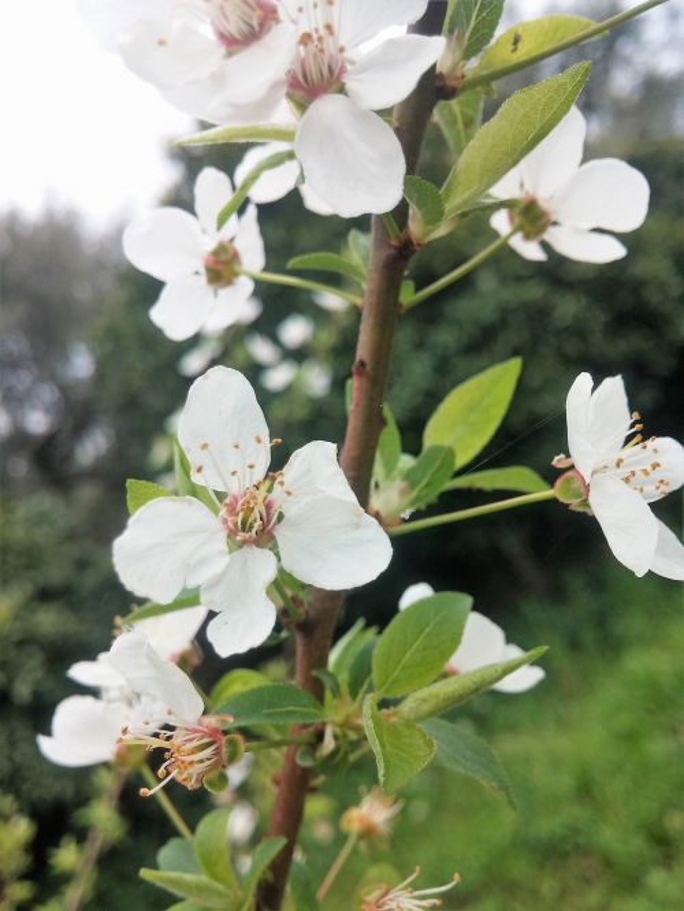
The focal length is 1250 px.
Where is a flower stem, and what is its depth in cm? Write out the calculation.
Location: (471, 513)
Edges: (387, 532), (554, 493)
Size in pixels = √((554 − 387)² + (532 − 493)²) = 171 px
Actual size ≈ 1.8 cm
Depth = focal length × actual size ÷ size in pixels = 1250 × 1.8 ÷ 171 = 13.2 cm
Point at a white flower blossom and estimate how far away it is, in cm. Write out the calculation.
Location: (248, 520)
Edges: (147, 504), (387, 561)
Size in pixels = √((387 − 147)² + (561 − 504)²) = 247 px
Actual size ≈ 2.3 cm
Depth = focal length × actual size ÷ size in pixels = 1250 × 2.3 ÷ 247 = 11.6 cm
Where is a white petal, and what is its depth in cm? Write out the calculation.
Location: (225, 431)
Edges: (214, 367), (234, 490)
Size in pixels = √((234 − 214)² + (490 − 367)²) = 125 px
Actual size ≈ 1.2 cm
Depth = focal length × actual size ÷ size in pixels = 1250 × 1.2 ÷ 125 = 12.0 cm
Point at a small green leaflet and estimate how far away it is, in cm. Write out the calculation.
Location: (512, 136)
Edges: (445, 203), (586, 62)
Size in pixels = √((586 − 445)² + (203 − 62)²) = 199 px
Actual size ≈ 1.8 cm
Depth = focal length × actual size ÷ size in pixels = 1250 × 1.8 ÷ 199 = 11.3 cm
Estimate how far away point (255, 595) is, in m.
0.12
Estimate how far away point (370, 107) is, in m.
0.11
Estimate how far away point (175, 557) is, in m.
0.12
